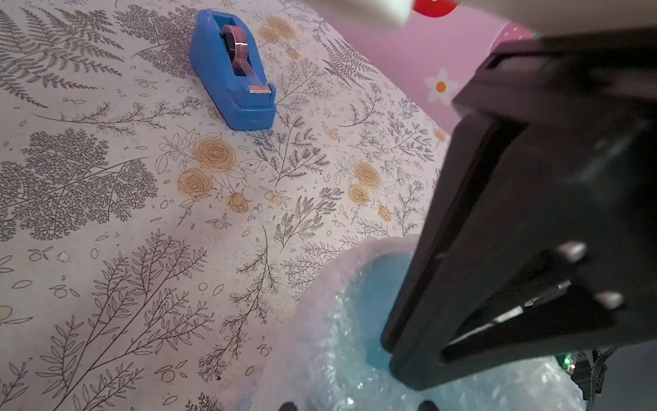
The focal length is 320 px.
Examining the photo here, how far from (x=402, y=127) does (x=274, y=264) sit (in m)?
0.305

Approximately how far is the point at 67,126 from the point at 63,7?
14.2cm

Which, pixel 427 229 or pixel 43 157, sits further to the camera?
pixel 43 157

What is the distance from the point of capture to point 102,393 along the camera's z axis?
0.652ft

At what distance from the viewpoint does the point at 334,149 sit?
15.70 inches

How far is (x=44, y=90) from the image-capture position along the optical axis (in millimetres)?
292

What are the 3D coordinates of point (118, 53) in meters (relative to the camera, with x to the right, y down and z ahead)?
(-0.197, -0.135, 0.344)

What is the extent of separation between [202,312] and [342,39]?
1.543ft

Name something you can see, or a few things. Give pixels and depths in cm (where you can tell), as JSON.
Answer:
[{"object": "darker blue tape dispenser", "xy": [230, 74], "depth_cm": 32.7}, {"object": "wine glass", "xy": [380, 280]}]

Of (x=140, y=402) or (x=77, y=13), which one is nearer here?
(x=140, y=402)

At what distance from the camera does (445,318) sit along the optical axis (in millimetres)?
83

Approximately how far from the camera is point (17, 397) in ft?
0.611

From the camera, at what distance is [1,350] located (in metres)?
0.195

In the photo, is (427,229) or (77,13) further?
(77,13)

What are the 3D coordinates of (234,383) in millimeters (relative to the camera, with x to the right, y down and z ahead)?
(-63, 115, 225)

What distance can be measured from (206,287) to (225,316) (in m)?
0.026

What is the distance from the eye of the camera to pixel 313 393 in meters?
0.096

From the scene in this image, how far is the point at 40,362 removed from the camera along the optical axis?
0.647 feet
